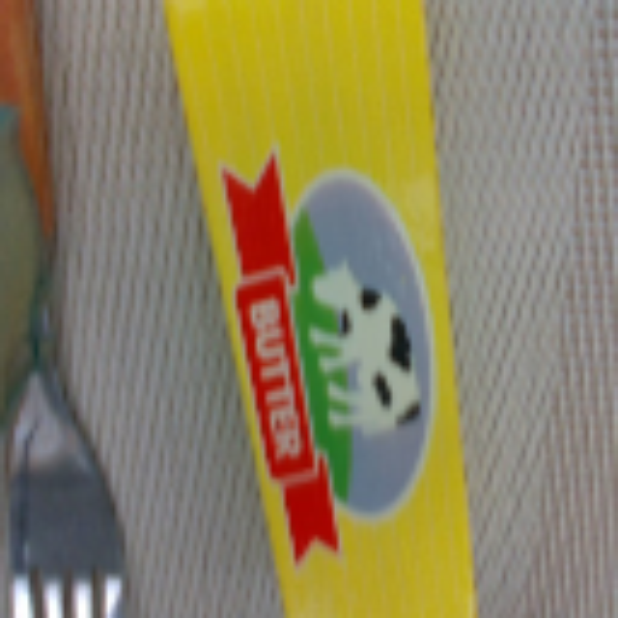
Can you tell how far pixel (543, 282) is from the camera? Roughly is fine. approximately 13 cm
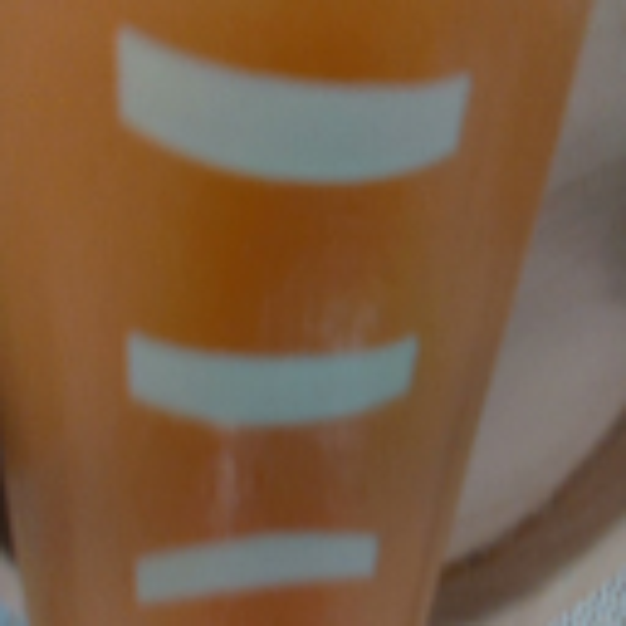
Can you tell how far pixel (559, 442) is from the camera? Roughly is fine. approximately 10 cm
